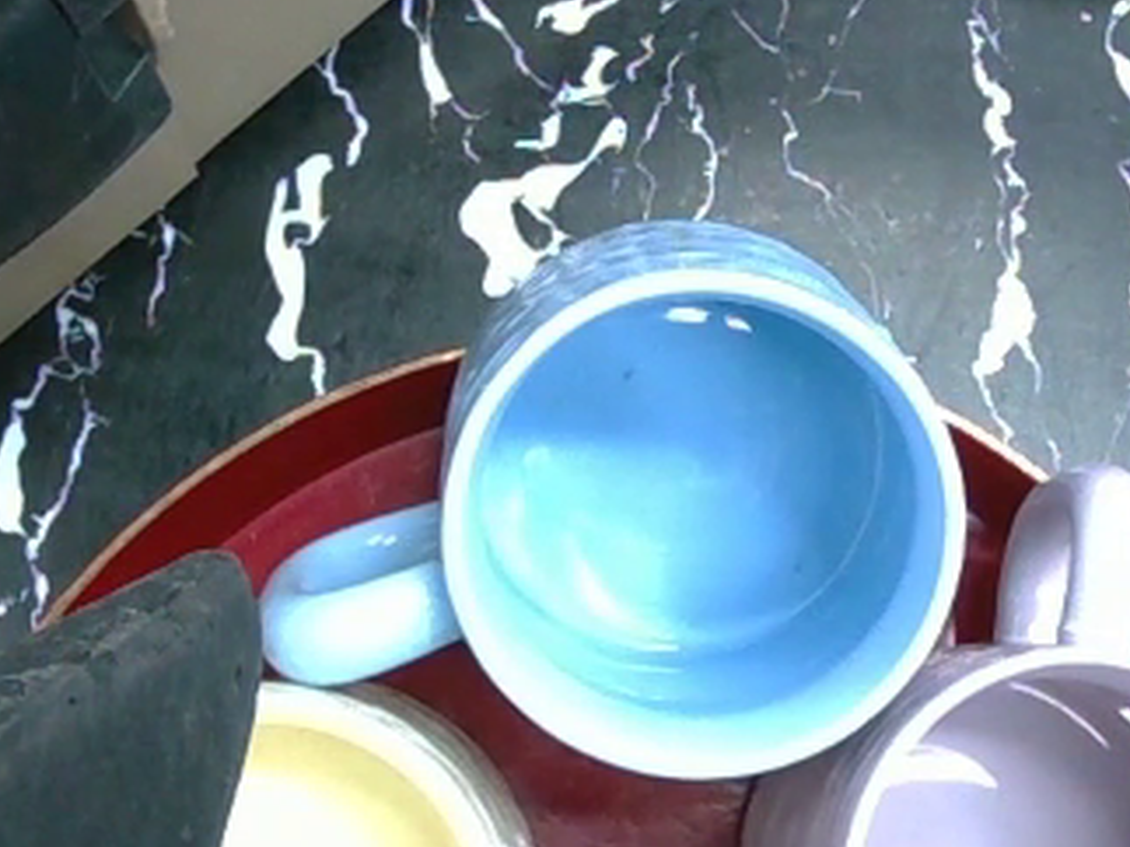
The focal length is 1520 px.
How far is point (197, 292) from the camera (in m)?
0.361
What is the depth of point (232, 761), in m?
0.142
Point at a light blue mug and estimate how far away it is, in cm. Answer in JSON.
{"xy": [687, 488], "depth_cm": 33.0}
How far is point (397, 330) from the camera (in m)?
0.365
